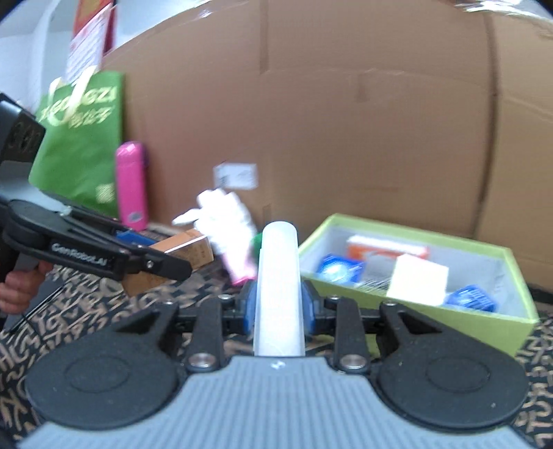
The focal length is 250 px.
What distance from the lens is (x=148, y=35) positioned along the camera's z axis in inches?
15.80

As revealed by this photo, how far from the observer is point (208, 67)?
0.375 meters

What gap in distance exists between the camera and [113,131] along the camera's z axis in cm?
48.3

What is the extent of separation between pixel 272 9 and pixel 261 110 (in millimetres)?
175

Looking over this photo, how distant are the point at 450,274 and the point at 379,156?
20.9 cm

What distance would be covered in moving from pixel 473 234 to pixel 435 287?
136mm

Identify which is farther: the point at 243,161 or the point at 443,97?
the point at 243,161

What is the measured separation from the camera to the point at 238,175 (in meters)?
0.428

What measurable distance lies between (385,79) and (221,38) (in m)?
0.280

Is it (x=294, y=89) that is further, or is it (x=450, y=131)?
(x=294, y=89)

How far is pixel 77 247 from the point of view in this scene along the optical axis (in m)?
0.098

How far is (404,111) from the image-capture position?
0.284m

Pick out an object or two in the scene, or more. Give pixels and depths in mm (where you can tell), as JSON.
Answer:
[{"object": "pink bottle", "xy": [131, 187], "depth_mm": 486}, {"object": "cardboard wall", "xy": [346, 121], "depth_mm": 324}, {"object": "green box", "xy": [449, 319]}, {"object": "copper box", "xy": [188, 249], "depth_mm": 187}, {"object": "green bag", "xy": [80, 145], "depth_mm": 446}, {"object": "pale translucent oblong case", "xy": [278, 276], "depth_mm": 128}]

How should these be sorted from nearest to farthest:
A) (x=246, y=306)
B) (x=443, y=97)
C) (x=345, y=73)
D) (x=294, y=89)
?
(x=246, y=306) → (x=443, y=97) → (x=345, y=73) → (x=294, y=89)

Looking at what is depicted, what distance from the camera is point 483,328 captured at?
16.4 cm

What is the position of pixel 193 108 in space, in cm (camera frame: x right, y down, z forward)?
(-15.8, -21.1, 41.8)

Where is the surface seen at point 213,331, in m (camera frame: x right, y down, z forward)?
(-0.019, 0.032, 0.068)

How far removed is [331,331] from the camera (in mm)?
88
